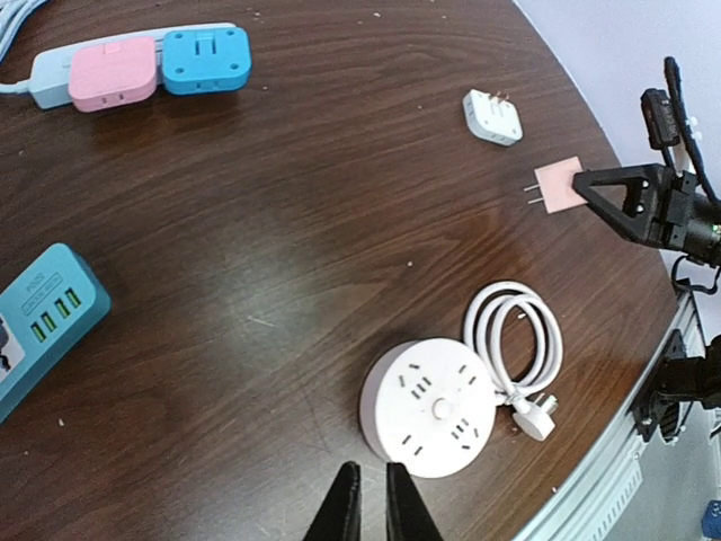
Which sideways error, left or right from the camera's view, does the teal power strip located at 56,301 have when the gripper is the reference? left
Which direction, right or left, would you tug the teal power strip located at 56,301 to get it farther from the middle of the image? left
